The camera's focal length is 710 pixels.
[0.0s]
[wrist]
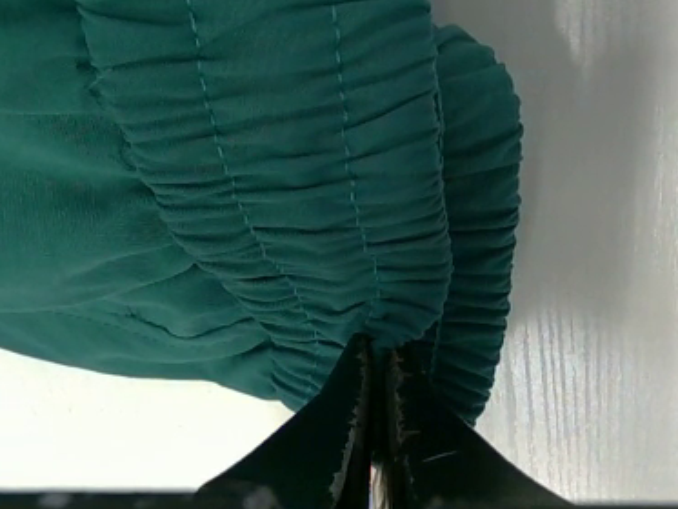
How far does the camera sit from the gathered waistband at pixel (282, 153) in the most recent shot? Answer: Maybe 16.4cm.
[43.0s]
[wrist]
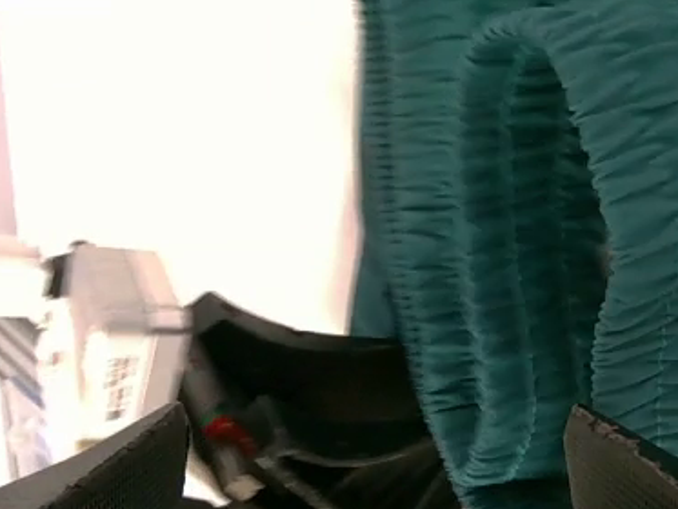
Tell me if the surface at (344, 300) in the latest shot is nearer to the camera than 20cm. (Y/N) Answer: N
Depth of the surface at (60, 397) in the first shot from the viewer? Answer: Close to 25.5cm.
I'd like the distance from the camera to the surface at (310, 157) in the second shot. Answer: Approximately 36.2cm.
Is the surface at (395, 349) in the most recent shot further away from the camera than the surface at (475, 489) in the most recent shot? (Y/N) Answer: Y
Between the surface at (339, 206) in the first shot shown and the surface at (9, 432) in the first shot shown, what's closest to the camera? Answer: The surface at (339, 206) in the first shot shown is closer to the camera.
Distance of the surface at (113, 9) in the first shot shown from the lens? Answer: Close to 16.1cm.
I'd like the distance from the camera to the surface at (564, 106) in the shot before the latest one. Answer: Looks like 16.7cm.
